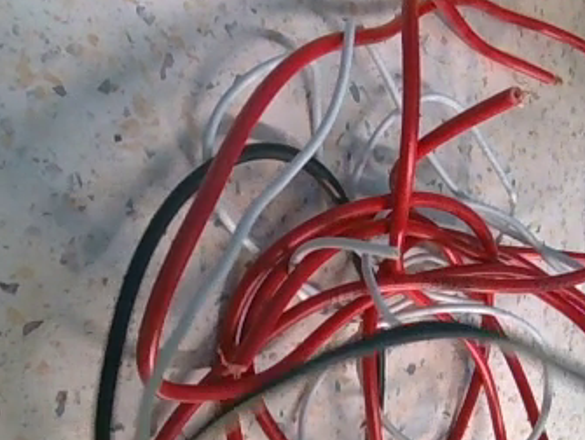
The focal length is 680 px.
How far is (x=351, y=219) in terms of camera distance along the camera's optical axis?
0.142m

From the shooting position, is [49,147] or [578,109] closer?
[49,147]

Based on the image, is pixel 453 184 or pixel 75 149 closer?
pixel 75 149

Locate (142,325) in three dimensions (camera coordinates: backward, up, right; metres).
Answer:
(-0.114, -0.018, -0.026)

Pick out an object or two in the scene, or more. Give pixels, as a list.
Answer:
- cables (399, 299)

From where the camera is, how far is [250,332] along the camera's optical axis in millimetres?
130

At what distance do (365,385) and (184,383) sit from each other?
53mm

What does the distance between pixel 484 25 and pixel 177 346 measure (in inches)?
5.40

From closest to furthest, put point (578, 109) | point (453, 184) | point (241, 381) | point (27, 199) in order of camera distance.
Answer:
point (27, 199)
point (241, 381)
point (453, 184)
point (578, 109)

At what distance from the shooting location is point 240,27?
0.136 metres

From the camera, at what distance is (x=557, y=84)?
9.52 inches

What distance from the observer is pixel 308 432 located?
0.504ft

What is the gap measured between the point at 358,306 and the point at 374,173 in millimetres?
35

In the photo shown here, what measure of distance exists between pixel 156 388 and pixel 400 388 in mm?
83

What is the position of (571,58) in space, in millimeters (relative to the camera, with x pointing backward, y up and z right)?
(-250, 54, 94)

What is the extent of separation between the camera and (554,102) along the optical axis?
0.792ft

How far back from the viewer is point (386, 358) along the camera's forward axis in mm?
175

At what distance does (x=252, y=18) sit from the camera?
13.9 cm
